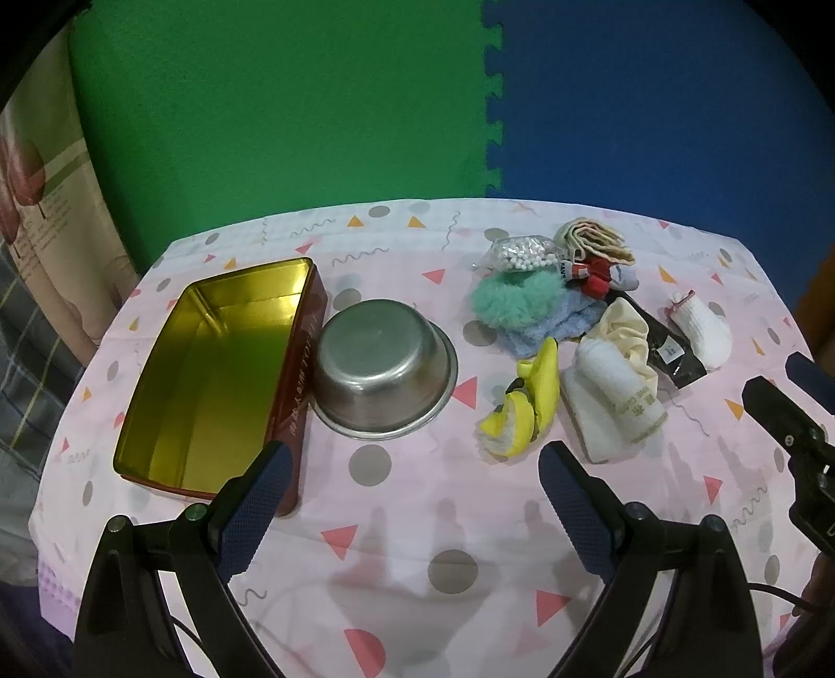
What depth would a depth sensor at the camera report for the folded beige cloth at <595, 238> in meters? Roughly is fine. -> 0.24 metres
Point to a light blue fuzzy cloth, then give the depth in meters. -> <548, 324>, 0.25 metres
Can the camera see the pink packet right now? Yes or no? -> no
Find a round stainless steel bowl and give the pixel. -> <384, 365>
